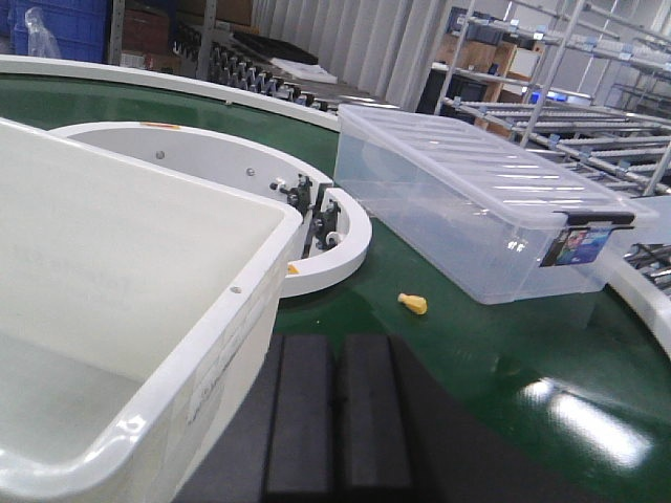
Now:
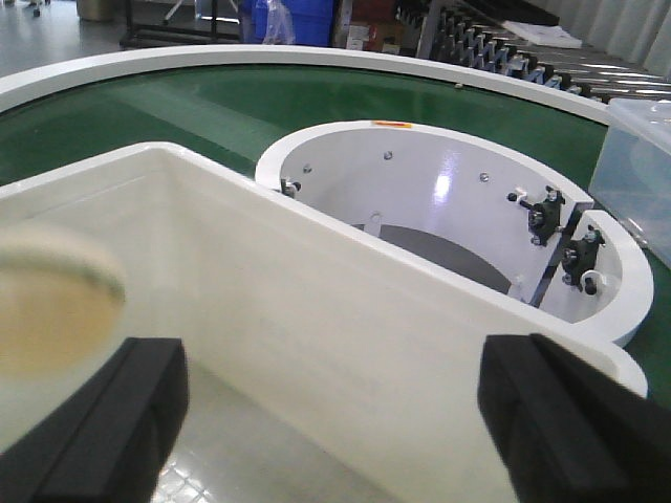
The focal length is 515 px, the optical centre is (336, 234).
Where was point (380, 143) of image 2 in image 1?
[150, 142]
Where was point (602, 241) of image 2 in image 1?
[339, 209]
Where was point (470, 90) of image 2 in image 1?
[238, 107]
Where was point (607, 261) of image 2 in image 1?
[342, 222]
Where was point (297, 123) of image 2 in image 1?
[61, 125]
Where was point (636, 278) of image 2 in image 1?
[359, 227]
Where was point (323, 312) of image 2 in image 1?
[74, 225]
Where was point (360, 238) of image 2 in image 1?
[99, 150]
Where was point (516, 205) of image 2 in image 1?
[277, 192]
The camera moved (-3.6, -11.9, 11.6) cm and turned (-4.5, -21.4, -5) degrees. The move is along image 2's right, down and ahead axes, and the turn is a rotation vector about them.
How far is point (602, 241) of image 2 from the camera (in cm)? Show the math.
In image 1: (339, 209)
Lens distortion: small
Without the rotation = (339, 209) rotated by (4.5, 21.4, 5) degrees = (546, 174)
Disparity in y = 174 − 241 = -67 px
Pixels from centre = 174 − 234 = -60 px
Depth = (focal length × move down − pixels from centre × move ahead) ÷ disparity = (515 × (-11.9) − (-60) × 11.6) ÷ (-67) = (-6128.5 − (-696)) ÷ (-67) = -5432.5 ÷ (-67) = 81.1 cm
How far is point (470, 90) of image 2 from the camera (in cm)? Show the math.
In image 1: (238, 107)
Lens distortion: small
Without the rotation = (238, 107) rotated by (4.5, 21.4, 5) degrees = (446, 62)
Disparity in y = 62 − 90 = -28 px
Pixels from centre = 62 − 234 = -172 px
Depth = (focal length × move down − pixels from centre × move ahead) ÷ disparity = (515 × (-11.9) − (-172) × 11.6) ÷ (-28) = (-6128.5 − (-1995.2)) ÷ (-28) = -4133.3 ÷ (-28) = 147.6 cm
